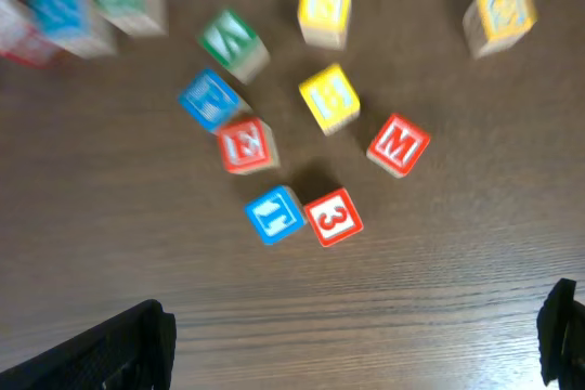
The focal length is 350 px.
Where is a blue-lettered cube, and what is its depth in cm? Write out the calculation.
Location: (208, 99)
Opposite edges: (192, 82), (229, 119)
Apparent size = √((229 - 192)² + (119 - 82)²) = 52 px
Real size ≈ 3.5 cm
Distance from the camera = focal length · real size / apparent size = 350 · 3.5 / 52 = 23.6 cm
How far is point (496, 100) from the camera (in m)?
0.257
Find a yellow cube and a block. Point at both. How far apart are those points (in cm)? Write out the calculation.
Yellow cube: at (499, 20), depth ≈ 22.6 cm
Block: at (401, 141), depth ≈ 22.9 cm
Gap in the image plane ≈ 10.1 cm
Depth gap = 22.9 - 22.6 = 0.3 cm
Distance = √(gap in the image plane² + depth gap²) = √(10.1² + 0.3²) = 10.1 cm
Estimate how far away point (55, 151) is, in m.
0.268
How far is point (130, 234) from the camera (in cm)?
26.8
